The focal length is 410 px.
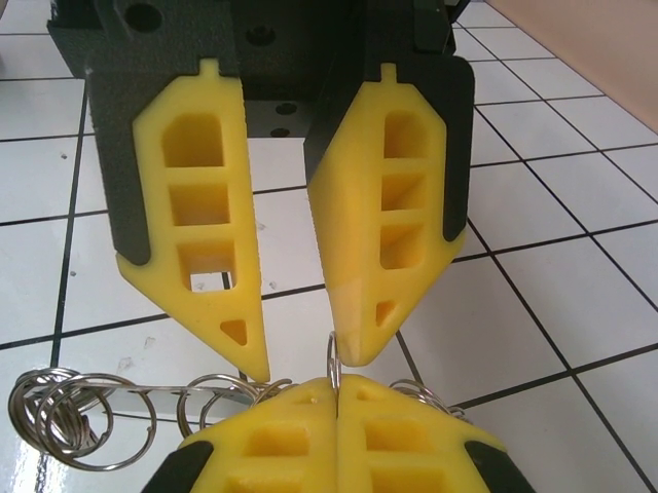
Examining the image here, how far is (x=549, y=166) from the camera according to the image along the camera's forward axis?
0.40 meters

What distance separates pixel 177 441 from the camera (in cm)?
20.8

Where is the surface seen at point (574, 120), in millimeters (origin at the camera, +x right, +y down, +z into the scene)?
(282, -150, 462)

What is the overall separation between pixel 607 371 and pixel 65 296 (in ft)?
1.15

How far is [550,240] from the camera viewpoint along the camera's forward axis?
1.093 feet

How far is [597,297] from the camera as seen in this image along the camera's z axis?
300 millimetres

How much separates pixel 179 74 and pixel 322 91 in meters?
0.05

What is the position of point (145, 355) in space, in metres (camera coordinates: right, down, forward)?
(-0.106, 0.061, 0.234)

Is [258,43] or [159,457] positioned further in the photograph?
[159,457]

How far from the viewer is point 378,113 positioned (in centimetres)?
8.6

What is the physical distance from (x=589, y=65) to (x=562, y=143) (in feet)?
0.76

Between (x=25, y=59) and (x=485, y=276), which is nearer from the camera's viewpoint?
(x=485, y=276)

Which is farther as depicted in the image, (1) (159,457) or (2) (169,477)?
(1) (159,457)

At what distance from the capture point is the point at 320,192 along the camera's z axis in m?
0.12

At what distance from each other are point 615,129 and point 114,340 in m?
0.54

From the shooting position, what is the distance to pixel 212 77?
0.08m

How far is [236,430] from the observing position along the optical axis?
0.222 feet

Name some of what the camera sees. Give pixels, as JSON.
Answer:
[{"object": "keyring", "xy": [47, 407]}]
